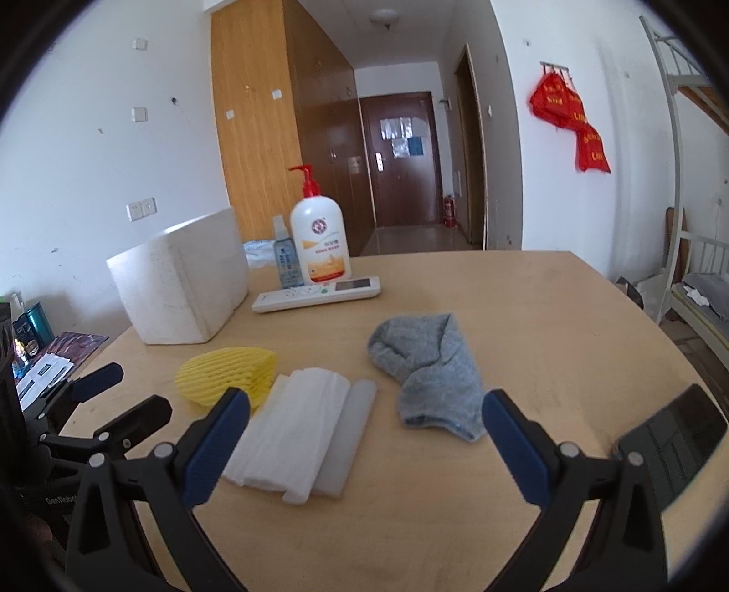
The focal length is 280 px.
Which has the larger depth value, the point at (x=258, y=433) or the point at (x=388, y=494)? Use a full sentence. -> As for the point at (x=258, y=433) and the point at (x=388, y=494), the farther away is the point at (x=258, y=433).
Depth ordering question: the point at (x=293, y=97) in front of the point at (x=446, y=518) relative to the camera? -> No
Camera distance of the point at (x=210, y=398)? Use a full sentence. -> The point at (x=210, y=398) appears at a camera distance of 20.9 cm.
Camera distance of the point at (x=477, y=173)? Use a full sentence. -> The point at (x=477, y=173) lies at roughly 246.3 cm from the camera.
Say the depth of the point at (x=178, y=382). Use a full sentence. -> The range from the camera to the point at (x=178, y=382) is 23.0 cm.
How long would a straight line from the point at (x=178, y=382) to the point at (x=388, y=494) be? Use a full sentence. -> The distance of the point at (x=178, y=382) from the point at (x=388, y=494) is about 22.4 cm.
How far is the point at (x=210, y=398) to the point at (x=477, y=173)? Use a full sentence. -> The point at (x=210, y=398) and the point at (x=477, y=173) are 299.2 cm apart.
